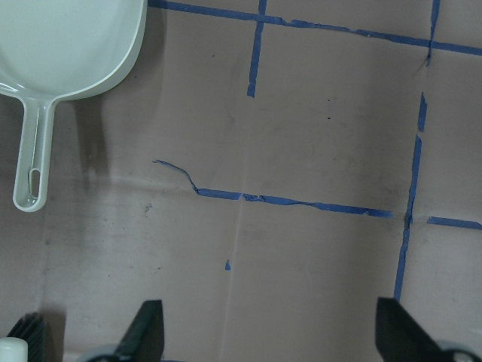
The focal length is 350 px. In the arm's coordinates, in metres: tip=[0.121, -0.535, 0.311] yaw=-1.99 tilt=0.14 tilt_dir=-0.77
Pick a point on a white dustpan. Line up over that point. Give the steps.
White dustpan: pixel (68, 49)
Spot straight below the gripper: (241, 229)
Gap right in the image: about -0.222 m
Gap up in the image: about 0.243 m
Image right, in the arm's axes = (cos(yaw), sin(yaw)) = (cos(-1.99), sin(-1.99)) = (-0.407, -0.913)
Image up, in the arm's axes = (-sin(yaw), cos(yaw)) = (0.913, -0.407)
Move = gap right * image right + gap up * image up = -0.222 * (-0.407, -0.913) + 0.243 * (0.913, -0.407) = (0.312, 0.104) m
Goal = tip + move = (0.121, -0.535) + (0.312, 0.104) = (0.433, -0.431) m
Distance to move = sqrt(0.312^2 + 0.104^2) = 0.329 m
Already lined up (within 0.02 m)? 0.329 >= 0.02, so no
